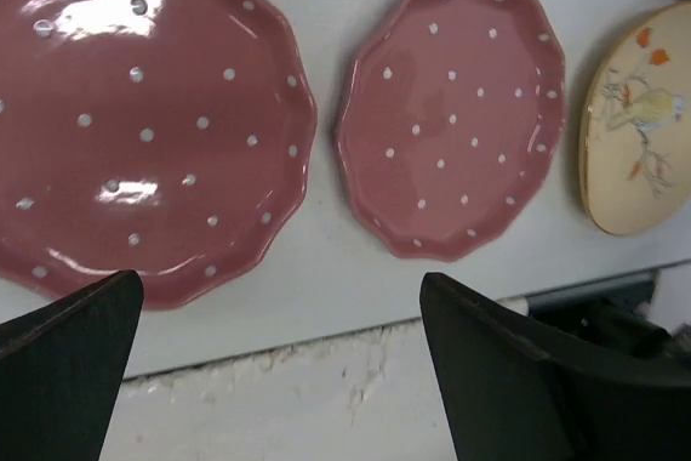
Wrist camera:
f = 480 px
### Quick sanity check: is the beige bird-print plate near column 635, row 129 closer than 100 cm to the end effector tips? Return a boolean.
True

